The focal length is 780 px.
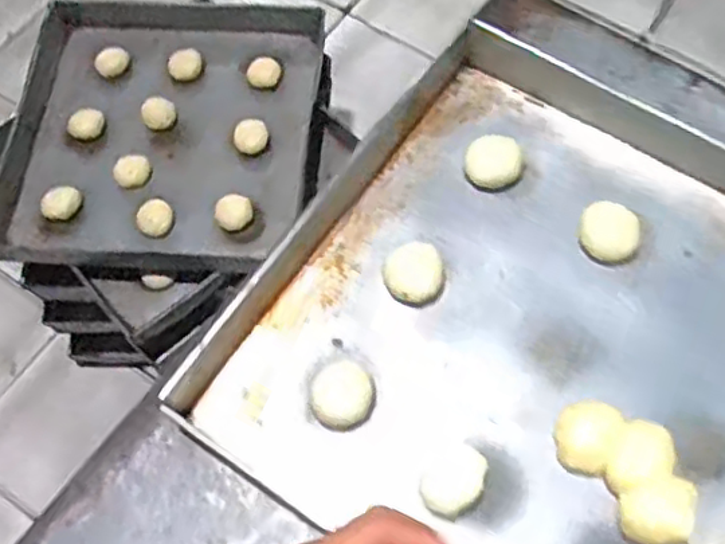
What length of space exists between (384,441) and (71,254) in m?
0.719

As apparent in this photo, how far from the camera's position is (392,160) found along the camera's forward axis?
2.394 ft

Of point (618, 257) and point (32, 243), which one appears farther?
point (32, 243)

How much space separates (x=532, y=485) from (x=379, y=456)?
0.123 meters

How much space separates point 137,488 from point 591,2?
59.99 inches

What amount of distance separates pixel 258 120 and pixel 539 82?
57.9 cm

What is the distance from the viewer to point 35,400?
55.79 inches

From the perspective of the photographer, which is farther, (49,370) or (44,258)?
(49,370)

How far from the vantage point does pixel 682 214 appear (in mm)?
694

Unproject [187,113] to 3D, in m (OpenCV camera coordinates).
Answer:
(-0.270, -0.245, 1.231)

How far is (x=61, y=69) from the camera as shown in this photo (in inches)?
48.49

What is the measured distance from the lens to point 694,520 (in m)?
0.572

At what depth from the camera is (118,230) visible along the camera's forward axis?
1.185m

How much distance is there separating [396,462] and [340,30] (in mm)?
1294

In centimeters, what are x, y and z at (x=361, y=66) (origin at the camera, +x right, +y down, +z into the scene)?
(-0.1, -45.7, 174.3)

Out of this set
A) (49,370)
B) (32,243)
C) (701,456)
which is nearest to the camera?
(701,456)

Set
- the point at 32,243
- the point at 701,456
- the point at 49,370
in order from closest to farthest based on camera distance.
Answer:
the point at 701,456, the point at 32,243, the point at 49,370

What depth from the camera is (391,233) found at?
0.697 meters

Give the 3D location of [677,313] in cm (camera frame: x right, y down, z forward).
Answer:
(26.9, 3.6, 65.2)

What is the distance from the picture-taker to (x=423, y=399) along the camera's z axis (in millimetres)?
641

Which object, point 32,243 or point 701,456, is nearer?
point 701,456

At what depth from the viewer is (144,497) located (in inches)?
24.71

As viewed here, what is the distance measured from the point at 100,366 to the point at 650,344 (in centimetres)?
100.4
